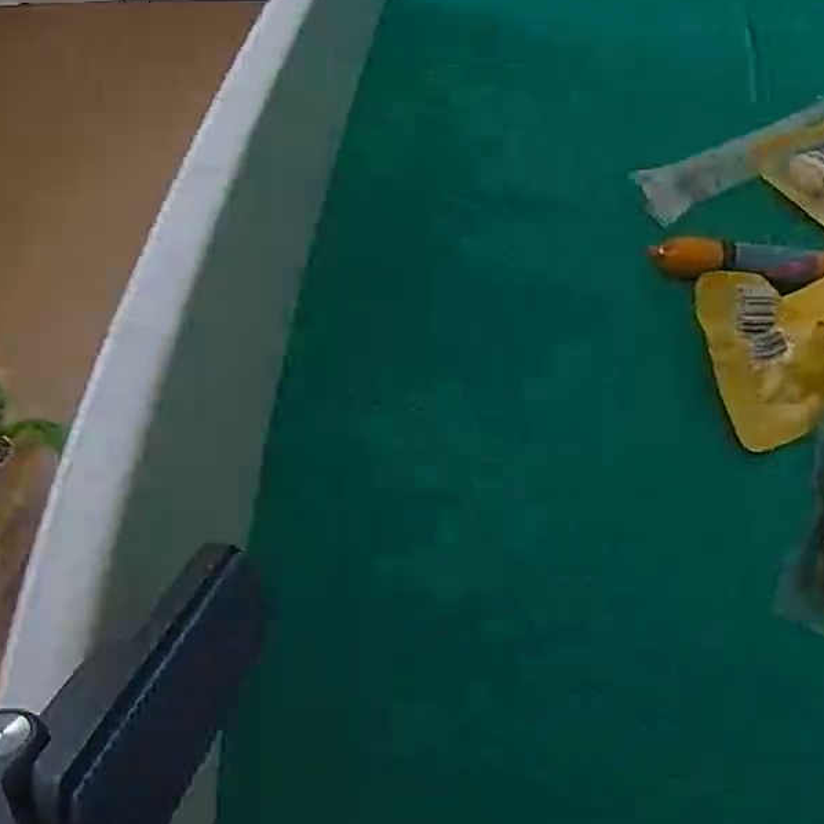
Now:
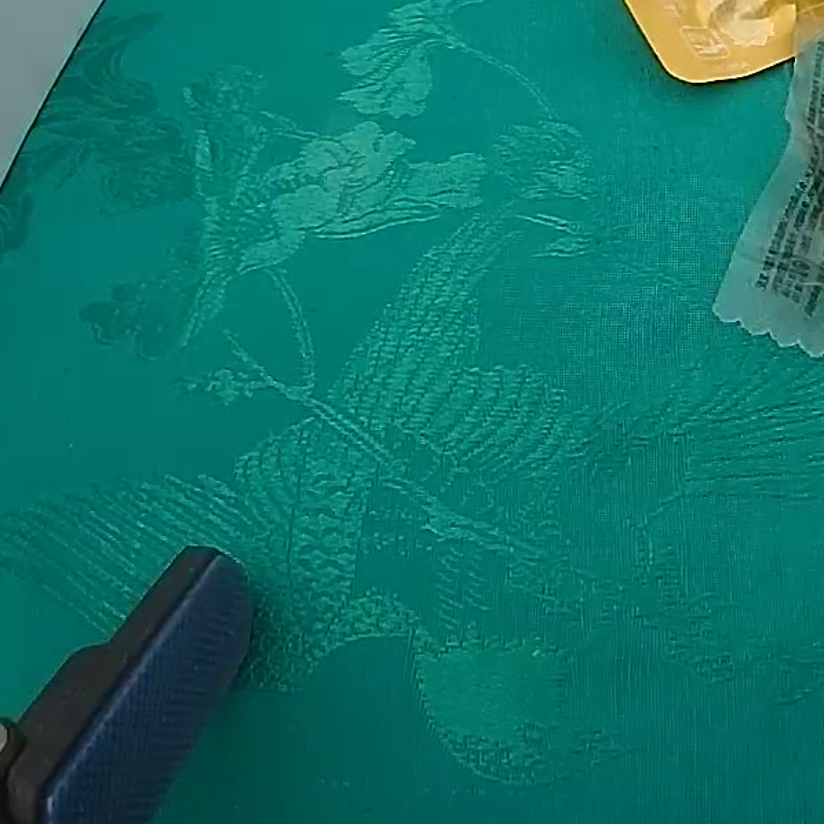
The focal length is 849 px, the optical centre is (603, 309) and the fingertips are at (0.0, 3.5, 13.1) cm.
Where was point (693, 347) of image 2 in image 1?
[749, 622]
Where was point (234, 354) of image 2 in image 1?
[468, 623]
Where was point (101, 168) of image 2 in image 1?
[343, 467]
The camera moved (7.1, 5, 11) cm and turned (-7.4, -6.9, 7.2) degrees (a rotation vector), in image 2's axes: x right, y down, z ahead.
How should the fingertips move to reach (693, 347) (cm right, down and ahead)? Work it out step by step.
Match in image 1: (749, 622)
Lens distortion: too large to triangulate
Depth ~ 13.7 cm
Right of the camera = (x - centre x) * depth / focal length = (693 - 603) * 13.7 / 849 = 1.5 cm
Down from the camera = (y - centre y) * depth / focal length = (347 - 309) * 13.7 / 849 = 0.6 cm
Offset = (right, down, depth) - fingertips = (1.5, 0.6, 13.7) - (0.0, 3.5, 13.1) = (1.5, -2.9, 0.6) cm
Would closing now pinch that exact spot? no
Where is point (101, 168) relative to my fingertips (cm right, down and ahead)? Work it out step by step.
Match in image 1: (343, 467)
Lens distortion: too large to triangulate
Depth ~ 16.7 cm
Right of the camera ~ -11.4 cm
Down from the camera ~ -3.2 cm
Offset = (right, down, depth) - fingertips = (-11.4, -3.2, 16.7) - (0.0, 3.5, 13.1) = (-11.4, -6.7, 3.6) cm
Would closing now pinch that exact spot? no
